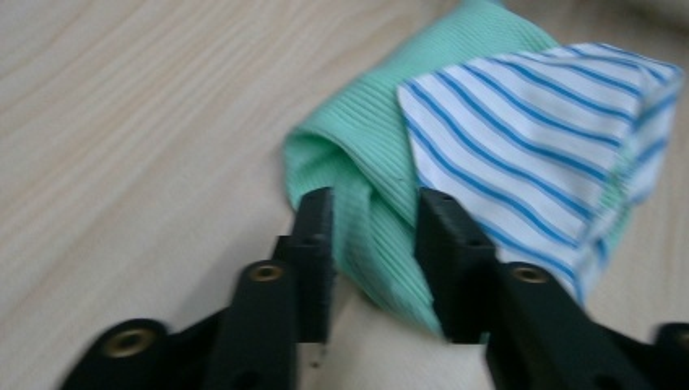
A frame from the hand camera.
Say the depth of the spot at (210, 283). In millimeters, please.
About 130 millimeters.

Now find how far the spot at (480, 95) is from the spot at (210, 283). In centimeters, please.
About 12.5 centimeters.

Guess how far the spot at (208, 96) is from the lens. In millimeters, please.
About 162 millimeters.

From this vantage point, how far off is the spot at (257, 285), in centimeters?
About 6.6 centimeters.

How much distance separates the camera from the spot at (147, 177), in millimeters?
About 143 millimeters.

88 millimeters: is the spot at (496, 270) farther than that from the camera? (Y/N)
N.

